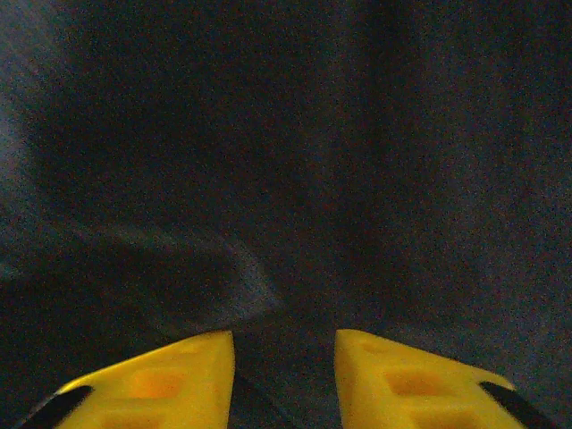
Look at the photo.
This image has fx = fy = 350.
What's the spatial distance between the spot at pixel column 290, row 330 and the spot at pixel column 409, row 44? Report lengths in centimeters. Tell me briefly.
Straight line: 8.0 cm.
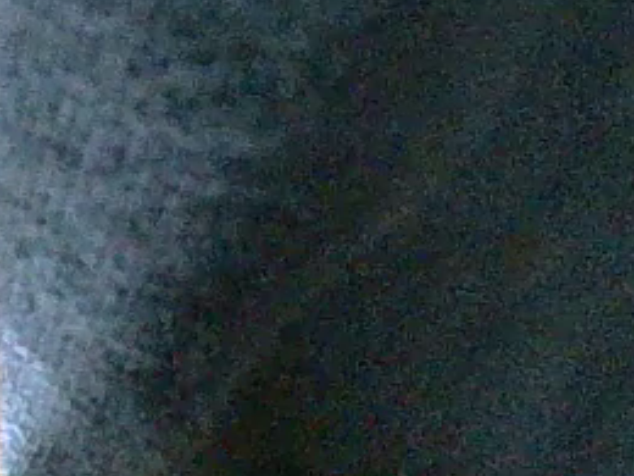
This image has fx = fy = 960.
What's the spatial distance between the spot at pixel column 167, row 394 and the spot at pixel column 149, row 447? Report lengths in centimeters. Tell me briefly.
Straight line: 0.6 cm.
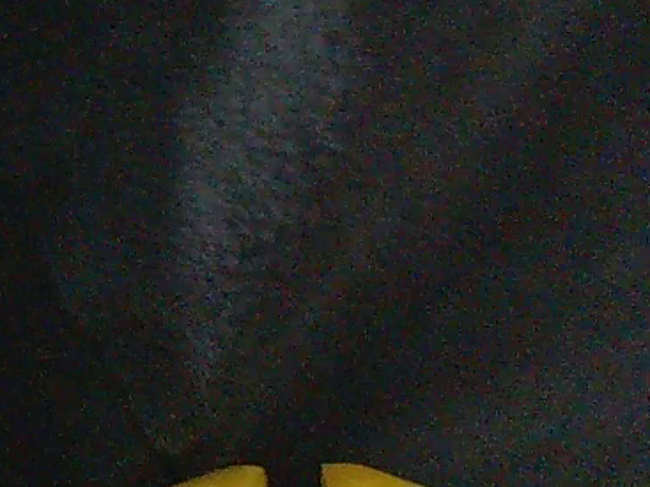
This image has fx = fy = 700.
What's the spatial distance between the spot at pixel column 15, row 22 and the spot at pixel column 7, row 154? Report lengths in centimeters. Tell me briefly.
Straight line: 1.8 cm.
